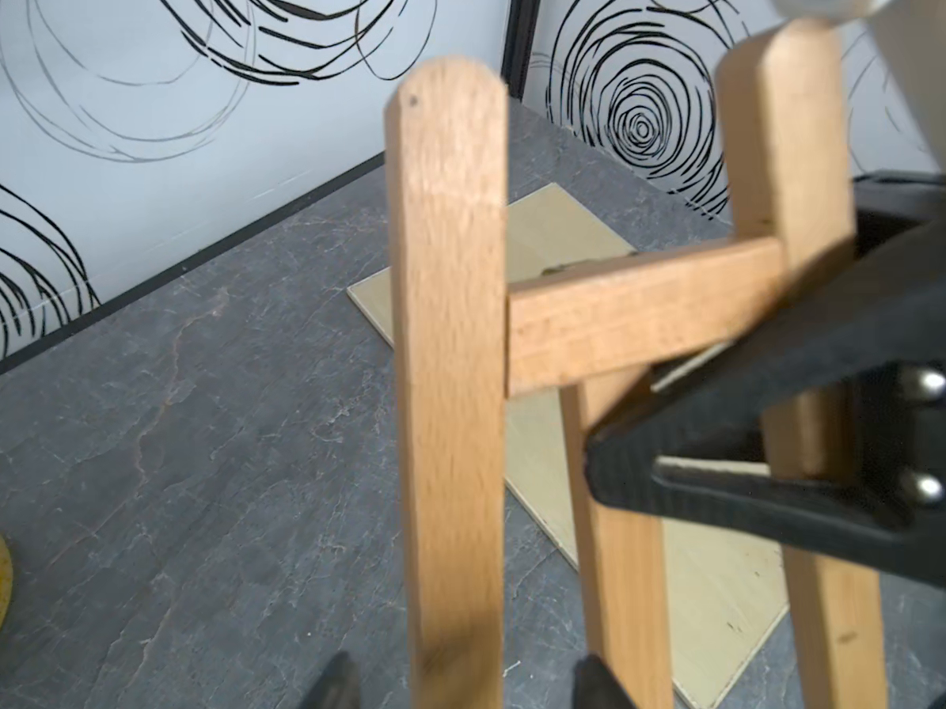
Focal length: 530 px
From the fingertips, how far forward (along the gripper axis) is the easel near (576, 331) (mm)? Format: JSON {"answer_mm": 31}
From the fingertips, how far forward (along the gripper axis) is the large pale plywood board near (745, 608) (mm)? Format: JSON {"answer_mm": 221}
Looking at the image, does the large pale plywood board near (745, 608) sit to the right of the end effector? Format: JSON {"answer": true}
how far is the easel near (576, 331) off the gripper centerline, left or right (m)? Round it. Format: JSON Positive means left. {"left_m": -0.02}
